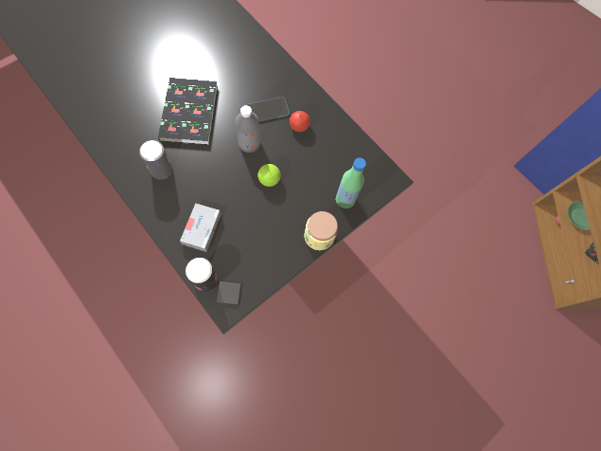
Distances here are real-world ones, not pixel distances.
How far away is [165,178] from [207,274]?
0.378m

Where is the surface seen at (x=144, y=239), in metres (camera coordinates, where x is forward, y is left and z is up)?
(1.972, 0.724, -0.064)

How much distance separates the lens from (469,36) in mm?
2509

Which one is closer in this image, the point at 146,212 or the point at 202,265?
the point at 202,265

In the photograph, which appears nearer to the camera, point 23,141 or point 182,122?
point 182,122

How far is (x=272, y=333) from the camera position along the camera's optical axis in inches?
73.35

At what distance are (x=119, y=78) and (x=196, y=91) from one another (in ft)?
0.868

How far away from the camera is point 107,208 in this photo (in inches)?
79.19

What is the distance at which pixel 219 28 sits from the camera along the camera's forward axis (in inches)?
58.58

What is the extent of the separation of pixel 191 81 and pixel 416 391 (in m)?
1.513

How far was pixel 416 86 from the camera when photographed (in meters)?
2.362

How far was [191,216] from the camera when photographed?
120.9 centimetres

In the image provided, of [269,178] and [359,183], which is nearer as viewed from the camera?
[359,183]

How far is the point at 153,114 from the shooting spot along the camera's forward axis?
135.6cm

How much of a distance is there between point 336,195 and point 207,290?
46.5 centimetres

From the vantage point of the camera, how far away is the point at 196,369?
1.793 m

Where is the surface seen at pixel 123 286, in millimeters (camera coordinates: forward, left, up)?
(1893, 787, -272)
